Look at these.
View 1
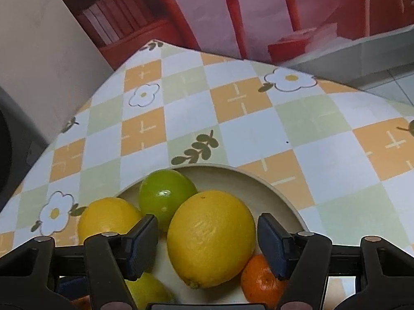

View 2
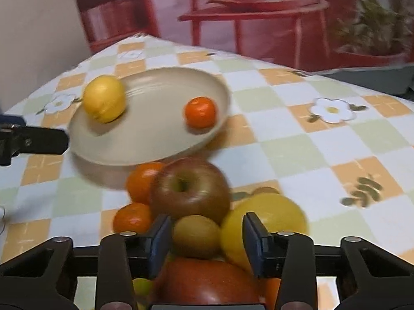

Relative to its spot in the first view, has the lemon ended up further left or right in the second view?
Left
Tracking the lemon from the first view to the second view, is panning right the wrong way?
Yes
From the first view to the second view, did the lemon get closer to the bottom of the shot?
No
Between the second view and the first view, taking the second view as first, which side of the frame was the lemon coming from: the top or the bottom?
The top
